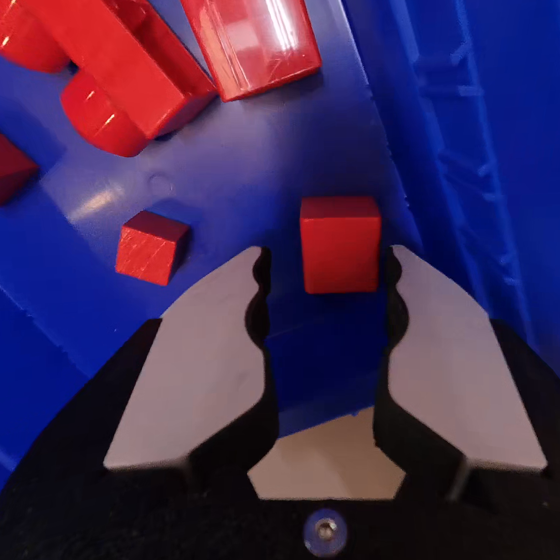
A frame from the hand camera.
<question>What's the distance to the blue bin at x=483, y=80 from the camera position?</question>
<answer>6.4 centimetres from the camera.</answer>
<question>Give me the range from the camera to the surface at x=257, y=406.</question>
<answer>Looks like 7.1 centimetres.</answer>
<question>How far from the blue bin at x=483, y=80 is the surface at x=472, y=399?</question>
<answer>They're about 6.1 centimetres apart.</answer>
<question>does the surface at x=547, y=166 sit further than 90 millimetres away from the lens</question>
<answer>Nope</answer>
